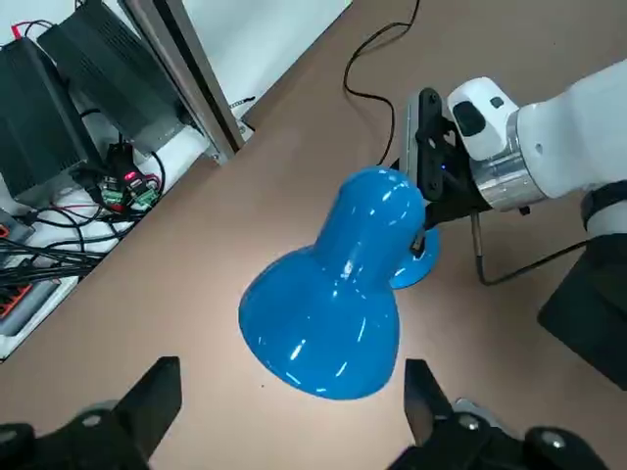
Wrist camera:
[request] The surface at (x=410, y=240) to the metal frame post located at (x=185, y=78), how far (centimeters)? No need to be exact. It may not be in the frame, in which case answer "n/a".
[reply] 30 centimetres
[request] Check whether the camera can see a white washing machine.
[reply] Nope
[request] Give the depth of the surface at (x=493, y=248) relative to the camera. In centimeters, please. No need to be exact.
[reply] 54 centimetres
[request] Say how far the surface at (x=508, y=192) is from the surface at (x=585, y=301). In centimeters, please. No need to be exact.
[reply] 29 centimetres
